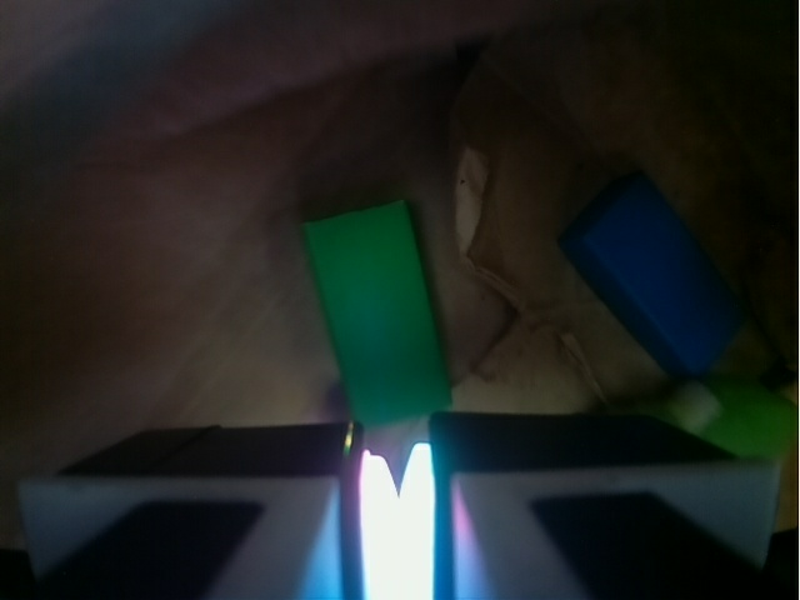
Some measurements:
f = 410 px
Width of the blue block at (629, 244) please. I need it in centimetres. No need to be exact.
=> Measured across, the blue block at (629, 244) comes to 3 centimetres.
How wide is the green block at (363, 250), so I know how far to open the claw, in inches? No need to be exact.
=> For the green block at (363, 250), the width is 1 inch.
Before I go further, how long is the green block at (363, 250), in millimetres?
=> The actual length of the green block at (363, 250) is close to 50 millimetres.
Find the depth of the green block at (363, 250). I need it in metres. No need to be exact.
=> The green block at (363, 250) is at a depth of 0.09 metres.
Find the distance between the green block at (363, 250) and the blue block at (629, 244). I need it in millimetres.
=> The vector from the green block at (363, 250) to the blue block at (629, 244) has a length of 67 millimetres.
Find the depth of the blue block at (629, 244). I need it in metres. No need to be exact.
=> Along the camera's viewing axis, the blue block at (629, 244) is 0.10 metres out.
